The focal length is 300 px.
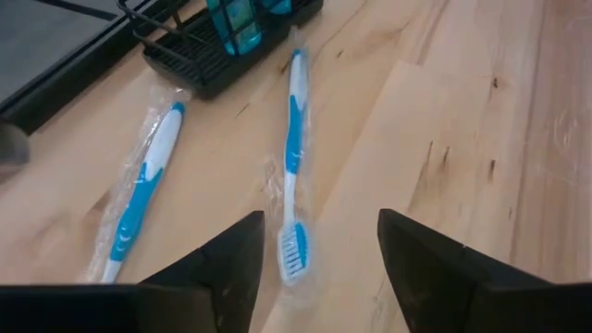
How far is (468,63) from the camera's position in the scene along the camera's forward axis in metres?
0.230

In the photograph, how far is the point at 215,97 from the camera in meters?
0.230

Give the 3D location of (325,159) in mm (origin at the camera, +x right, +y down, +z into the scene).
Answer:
(17, -6, 190)

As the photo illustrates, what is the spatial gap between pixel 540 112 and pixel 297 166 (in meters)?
0.167

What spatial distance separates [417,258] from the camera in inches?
3.11

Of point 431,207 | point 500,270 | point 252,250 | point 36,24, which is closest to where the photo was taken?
point 500,270

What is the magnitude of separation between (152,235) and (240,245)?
11.9 cm

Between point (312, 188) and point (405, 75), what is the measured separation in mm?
121

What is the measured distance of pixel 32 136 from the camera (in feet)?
0.730

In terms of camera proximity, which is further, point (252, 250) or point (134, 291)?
point (252, 250)

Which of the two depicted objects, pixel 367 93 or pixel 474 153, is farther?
pixel 367 93

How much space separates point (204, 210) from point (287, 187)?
5.1 centimetres

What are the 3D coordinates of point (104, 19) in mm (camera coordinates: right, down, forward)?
(-1248, -967, 1916)

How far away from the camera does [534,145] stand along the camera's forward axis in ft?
0.605

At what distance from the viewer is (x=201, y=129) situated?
0.212m

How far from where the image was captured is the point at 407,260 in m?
0.084

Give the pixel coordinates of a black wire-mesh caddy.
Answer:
(222, 42)

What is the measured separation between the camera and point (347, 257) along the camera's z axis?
155mm
